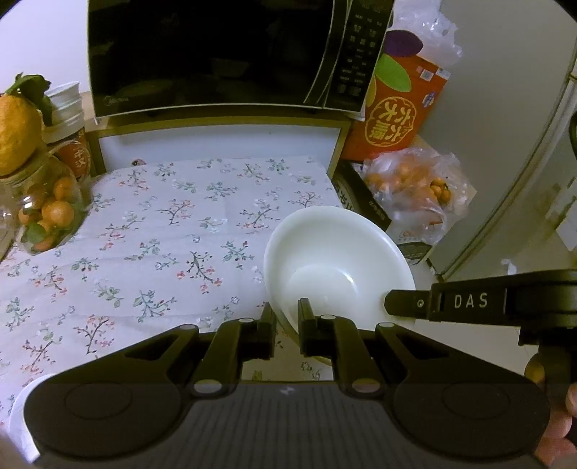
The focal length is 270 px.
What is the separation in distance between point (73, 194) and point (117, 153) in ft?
0.467

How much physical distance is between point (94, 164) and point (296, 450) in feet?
1.739

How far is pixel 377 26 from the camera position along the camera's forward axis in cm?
29.5

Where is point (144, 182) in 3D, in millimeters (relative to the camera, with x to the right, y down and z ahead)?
(-229, -101, 384)

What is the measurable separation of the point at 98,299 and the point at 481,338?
39.35 inches

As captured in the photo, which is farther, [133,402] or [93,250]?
[93,250]

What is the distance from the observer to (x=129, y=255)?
295mm

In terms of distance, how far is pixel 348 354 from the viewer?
0.074m

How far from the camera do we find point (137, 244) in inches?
12.16

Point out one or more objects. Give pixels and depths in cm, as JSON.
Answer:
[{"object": "floral tablecloth", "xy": [161, 235], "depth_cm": 32.6}]

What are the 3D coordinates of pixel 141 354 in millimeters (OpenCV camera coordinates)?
(-46, 35, 71)

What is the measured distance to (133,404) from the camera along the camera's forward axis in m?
0.047

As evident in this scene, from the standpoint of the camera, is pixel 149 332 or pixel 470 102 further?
pixel 470 102

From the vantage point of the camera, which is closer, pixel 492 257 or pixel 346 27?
pixel 346 27

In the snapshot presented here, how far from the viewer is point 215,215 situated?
0.367m

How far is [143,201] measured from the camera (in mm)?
360

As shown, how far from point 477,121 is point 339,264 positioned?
629mm

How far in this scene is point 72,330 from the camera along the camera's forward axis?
0.215m
